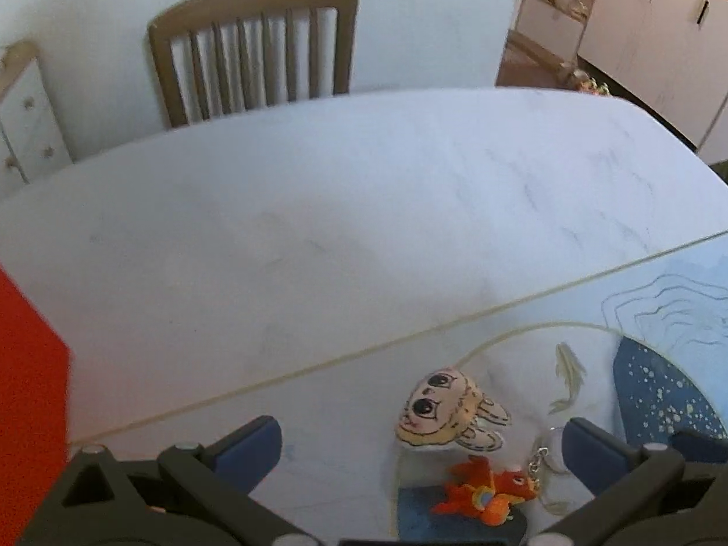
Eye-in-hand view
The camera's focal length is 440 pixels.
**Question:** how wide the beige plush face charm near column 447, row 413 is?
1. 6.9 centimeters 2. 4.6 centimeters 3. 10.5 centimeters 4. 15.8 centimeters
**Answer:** 2.

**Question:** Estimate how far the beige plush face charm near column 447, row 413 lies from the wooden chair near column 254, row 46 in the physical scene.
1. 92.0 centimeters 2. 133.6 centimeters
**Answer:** 1.

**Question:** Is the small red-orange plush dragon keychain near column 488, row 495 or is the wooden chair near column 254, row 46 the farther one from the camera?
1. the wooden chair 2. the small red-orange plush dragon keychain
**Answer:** 1.

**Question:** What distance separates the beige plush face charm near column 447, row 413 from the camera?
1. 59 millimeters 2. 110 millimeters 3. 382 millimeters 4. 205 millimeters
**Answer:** 4.

